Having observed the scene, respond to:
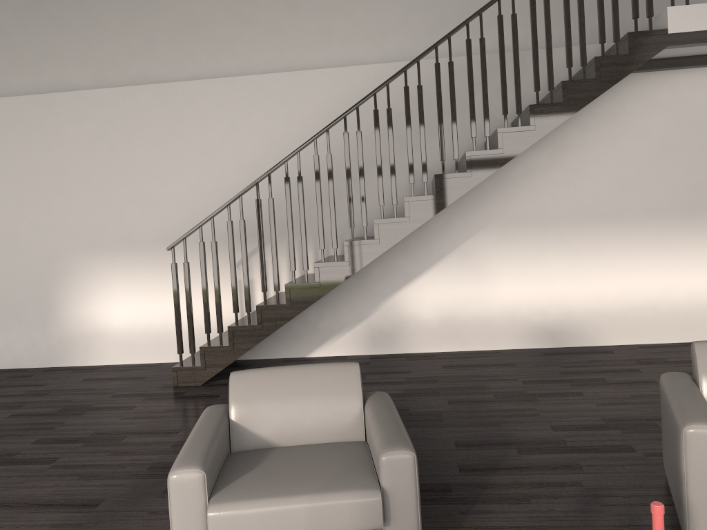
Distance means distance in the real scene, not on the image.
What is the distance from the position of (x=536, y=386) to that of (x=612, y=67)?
270cm

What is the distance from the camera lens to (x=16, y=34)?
7.72 m

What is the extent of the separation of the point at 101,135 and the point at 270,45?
2.24 meters

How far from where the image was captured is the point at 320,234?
5.41 m

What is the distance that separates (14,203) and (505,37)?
585 centimetres

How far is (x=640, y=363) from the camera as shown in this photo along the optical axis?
5388 millimetres

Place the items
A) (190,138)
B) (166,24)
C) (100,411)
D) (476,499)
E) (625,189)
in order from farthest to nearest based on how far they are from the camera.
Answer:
1. (166,24)
2. (190,138)
3. (625,189)
4. (100,411)
5. (476,499)

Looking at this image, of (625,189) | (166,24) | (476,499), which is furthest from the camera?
(166,24)

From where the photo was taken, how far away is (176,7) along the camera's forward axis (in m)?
7.49

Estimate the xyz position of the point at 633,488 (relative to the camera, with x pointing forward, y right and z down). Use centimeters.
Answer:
(303, 139, 123)

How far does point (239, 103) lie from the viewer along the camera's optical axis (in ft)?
21.1

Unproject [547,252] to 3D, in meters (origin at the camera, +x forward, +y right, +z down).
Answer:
(6.17, 1.96, 0.12)

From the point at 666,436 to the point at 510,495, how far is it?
2.59 feet

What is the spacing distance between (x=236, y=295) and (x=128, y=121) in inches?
97.7

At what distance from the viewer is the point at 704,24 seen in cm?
499

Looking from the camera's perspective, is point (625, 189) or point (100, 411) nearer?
point (100, 411)

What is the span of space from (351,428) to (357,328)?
3.51 meters

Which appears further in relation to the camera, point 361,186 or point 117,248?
point 117,248

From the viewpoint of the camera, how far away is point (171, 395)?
17.3 ft

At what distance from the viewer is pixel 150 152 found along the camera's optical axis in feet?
21.5

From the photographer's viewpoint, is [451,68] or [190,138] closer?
[451,68]

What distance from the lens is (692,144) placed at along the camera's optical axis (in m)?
5.99

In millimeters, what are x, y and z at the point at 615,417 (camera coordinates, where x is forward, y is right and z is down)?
(4069, 1742, 1170)
